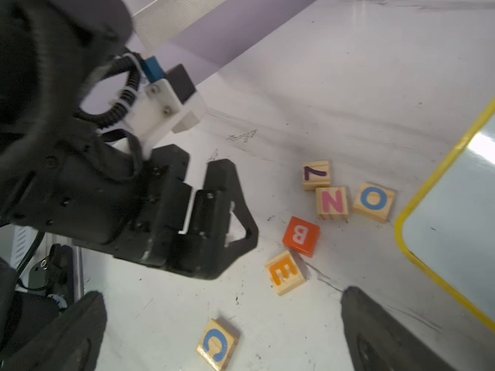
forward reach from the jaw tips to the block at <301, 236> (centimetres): 14
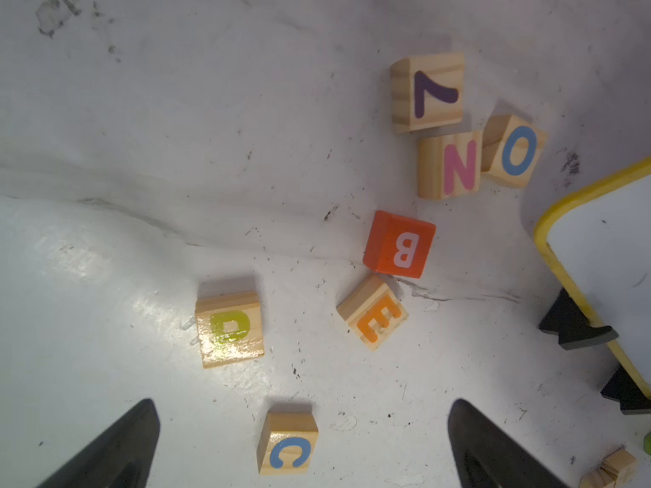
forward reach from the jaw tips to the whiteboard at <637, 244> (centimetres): 8
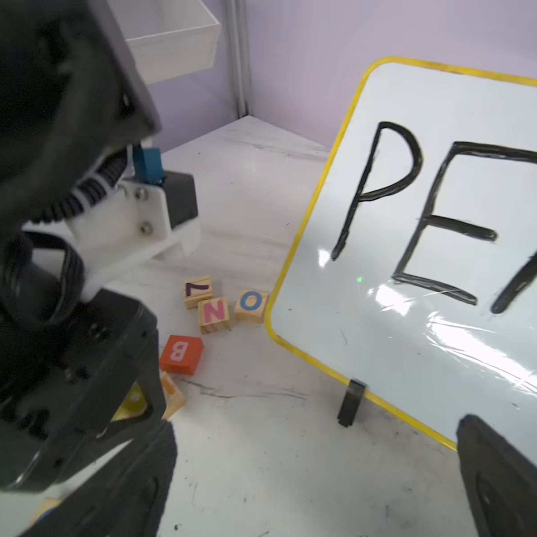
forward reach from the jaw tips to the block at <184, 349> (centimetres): 15
